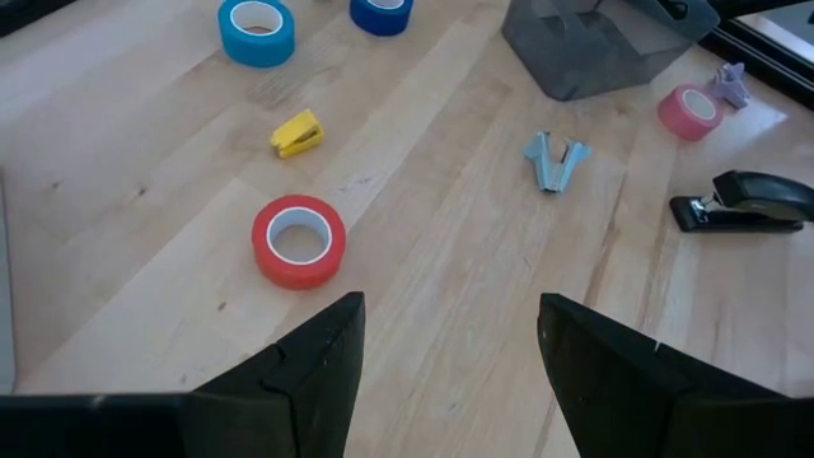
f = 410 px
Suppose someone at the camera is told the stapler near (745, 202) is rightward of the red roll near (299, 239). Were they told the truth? Yes
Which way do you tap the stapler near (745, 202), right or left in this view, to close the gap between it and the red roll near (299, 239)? Left
